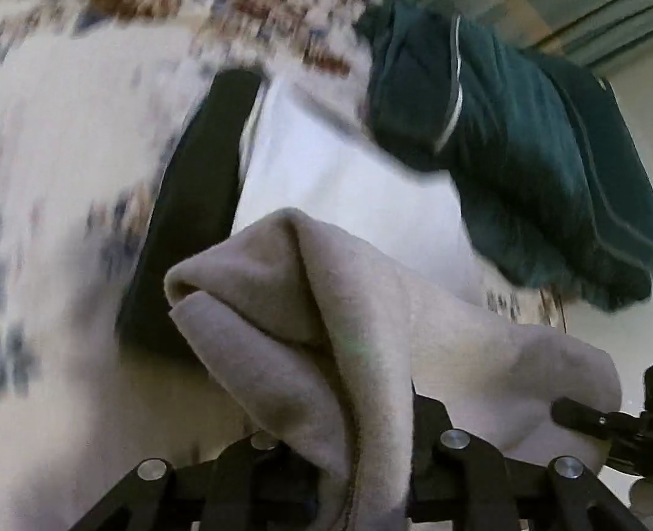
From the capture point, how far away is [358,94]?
1.899 feet

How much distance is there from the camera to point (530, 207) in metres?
0.557

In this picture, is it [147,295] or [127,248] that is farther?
[127,248]

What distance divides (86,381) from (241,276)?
259mm

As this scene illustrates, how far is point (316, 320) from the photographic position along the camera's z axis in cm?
8.6

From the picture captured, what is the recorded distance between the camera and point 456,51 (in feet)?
1.693

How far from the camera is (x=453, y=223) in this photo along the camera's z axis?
322 mm

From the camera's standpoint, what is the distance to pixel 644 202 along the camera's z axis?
594 mm

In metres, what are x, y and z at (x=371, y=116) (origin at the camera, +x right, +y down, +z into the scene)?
(0.067, -0.232, 0.549)

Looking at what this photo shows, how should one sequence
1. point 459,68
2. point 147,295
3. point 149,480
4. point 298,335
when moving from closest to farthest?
point 149,480
point 298,335
point 147,295
point 459,68

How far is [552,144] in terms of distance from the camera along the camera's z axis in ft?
1.719

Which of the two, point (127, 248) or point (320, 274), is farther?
point (127, 248)

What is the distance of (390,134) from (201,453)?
489mm

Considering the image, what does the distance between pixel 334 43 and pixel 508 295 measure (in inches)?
23.47

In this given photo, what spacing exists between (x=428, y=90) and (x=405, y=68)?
0.230 feet

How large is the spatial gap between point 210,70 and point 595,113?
0.825 m

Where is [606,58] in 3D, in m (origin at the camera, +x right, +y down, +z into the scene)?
(1.051, -0.804, 0.968)

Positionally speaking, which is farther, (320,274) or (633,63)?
(633,63)

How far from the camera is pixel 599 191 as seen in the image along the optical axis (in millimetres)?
555

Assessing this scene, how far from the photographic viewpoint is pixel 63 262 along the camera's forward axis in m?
0.267

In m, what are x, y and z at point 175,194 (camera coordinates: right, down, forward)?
(-0.101, -0.047, 0.233)

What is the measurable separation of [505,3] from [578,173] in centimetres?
82.1

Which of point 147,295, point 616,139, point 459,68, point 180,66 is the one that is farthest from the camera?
point 616,139
